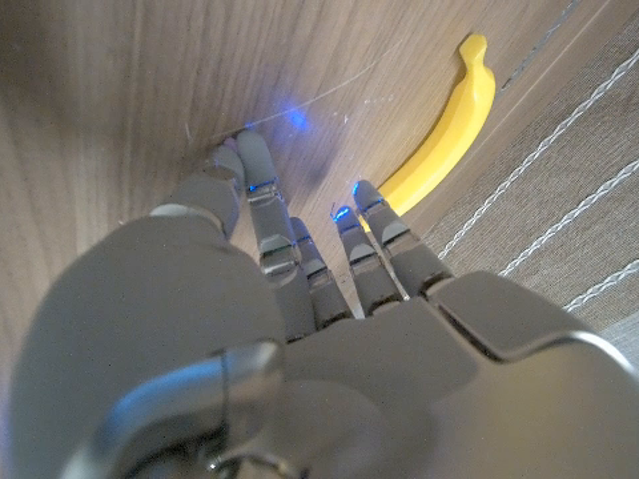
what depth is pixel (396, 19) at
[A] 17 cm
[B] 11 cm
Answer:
[B]
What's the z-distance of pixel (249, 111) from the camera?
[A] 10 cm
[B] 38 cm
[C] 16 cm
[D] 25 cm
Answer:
[A]
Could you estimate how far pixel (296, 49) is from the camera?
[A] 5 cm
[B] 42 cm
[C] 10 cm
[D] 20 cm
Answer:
[C]
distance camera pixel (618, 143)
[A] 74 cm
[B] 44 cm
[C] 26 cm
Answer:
[B]
